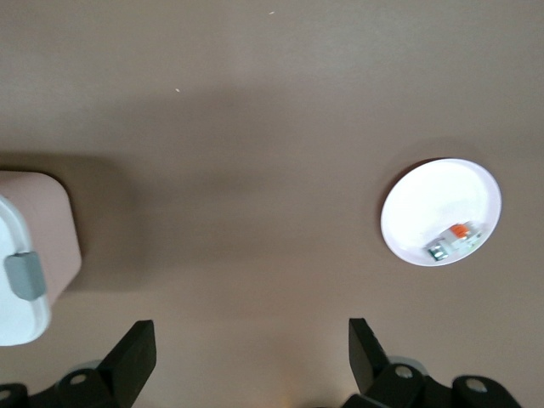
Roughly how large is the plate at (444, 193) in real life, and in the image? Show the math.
True size ≈ 18.7 cm
Opposite edges: (397, 255), (483, 169)
Size in the image = √((483 - 397)² + (255 - 169)²) = 122 px
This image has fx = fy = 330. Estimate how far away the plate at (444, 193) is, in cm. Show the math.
Depth = focal length × true size / size in the image = 330 × 18.7 / 122 = 50.6 cm
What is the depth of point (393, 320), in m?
0.619
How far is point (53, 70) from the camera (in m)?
0.465
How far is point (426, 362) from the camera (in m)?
0.658
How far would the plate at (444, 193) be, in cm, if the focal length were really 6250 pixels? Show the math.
Depth = focal length × true size / size in the image = 6250 × 18.7 / 122 = 958.0 cm
